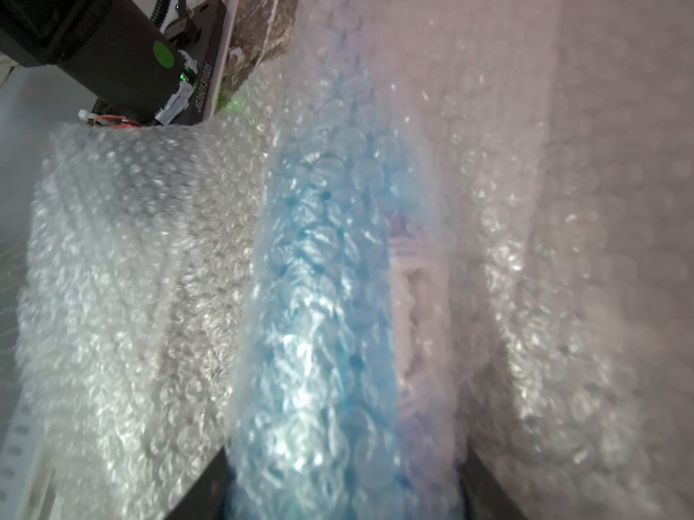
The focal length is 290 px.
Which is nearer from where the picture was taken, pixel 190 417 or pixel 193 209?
pixel 190 417

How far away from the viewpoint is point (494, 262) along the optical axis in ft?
0.355

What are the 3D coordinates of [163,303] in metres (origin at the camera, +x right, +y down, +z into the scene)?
(-0.105, 0.023, 0.164)

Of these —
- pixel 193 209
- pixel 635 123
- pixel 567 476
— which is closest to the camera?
pixel 567 476

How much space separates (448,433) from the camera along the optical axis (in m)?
0.071

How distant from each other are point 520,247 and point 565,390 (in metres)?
0.045

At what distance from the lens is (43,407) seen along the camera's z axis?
180mm

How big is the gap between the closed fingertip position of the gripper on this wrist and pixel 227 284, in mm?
93

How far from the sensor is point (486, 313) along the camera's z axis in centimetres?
10.5

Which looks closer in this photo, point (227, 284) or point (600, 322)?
point (600, 322)

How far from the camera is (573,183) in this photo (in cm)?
10.8

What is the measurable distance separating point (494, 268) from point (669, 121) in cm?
7.5

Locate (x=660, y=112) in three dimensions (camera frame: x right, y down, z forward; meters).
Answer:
(0.110, -0.048, 0.105)

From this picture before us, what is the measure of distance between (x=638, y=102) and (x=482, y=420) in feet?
0.394

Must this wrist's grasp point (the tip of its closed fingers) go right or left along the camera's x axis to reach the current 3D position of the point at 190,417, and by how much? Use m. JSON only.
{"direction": "left", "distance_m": 0.075}

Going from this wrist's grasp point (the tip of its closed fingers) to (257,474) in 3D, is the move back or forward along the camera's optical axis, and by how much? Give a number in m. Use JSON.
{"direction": "back", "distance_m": 0.035}

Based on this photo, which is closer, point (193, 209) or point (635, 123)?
point (635, 123)

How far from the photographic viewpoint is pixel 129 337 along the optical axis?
0.166m

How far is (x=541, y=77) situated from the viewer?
0.408 feet

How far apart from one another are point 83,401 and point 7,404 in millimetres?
86

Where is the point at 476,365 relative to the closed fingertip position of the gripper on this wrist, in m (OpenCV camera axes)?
(0.046, -0.017, 0.007)

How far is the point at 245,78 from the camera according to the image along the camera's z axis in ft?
0.708

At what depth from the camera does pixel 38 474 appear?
0.548 ft

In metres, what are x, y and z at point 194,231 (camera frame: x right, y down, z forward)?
(-0.090, -0.015, 0.169)

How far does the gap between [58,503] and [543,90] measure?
30.7 centimetres

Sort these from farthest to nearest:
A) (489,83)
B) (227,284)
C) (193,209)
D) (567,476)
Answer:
(193,209) > (227,284) > (489,83) > (567,476)
